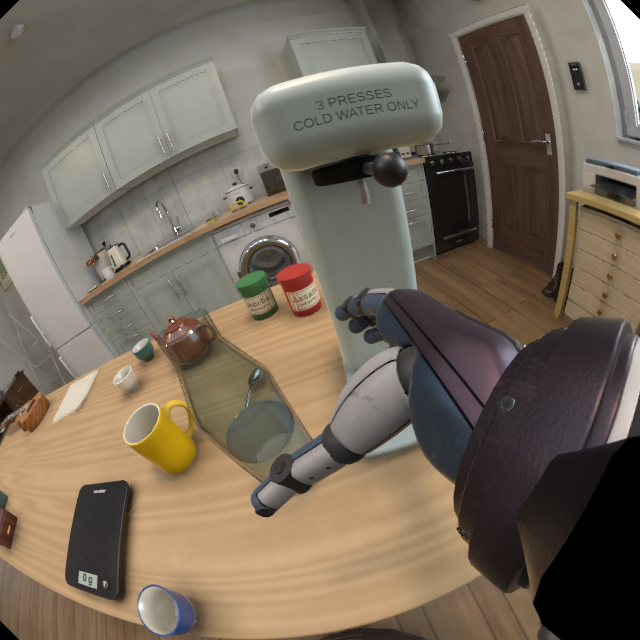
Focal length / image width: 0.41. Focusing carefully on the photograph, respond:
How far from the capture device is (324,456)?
3.44 inches

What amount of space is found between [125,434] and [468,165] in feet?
8.716

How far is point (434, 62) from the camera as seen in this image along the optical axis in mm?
1481

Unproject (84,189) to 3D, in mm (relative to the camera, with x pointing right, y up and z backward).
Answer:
(-1921, 1064, -1359)

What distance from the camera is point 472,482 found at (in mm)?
36

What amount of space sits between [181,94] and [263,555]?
2404mm

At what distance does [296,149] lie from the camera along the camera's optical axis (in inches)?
4.87

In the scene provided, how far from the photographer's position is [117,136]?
1259 millimetres

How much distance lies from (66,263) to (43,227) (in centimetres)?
38.9

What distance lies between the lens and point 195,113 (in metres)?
1.380

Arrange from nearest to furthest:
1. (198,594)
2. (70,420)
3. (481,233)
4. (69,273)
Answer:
(198,594), (70,420), (69,273), (481,233)

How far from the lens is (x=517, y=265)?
1.747 meters

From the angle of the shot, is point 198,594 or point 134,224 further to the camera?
point 134,224

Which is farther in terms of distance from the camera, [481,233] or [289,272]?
[481,233]

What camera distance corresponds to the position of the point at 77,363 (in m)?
1.701

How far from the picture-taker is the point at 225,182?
6.518ft

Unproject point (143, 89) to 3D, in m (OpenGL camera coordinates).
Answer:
(-1.324, 1.730, -1.119)

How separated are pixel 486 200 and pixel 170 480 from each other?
2.662 m

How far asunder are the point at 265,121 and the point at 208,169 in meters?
2.328

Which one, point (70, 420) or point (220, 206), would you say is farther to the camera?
point (220, 206)

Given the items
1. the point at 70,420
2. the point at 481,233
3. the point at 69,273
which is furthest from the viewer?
the point at 481,233

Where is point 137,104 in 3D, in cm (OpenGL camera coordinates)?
(-138.2, 163.2, -118.1)

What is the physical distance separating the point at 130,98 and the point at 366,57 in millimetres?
1898
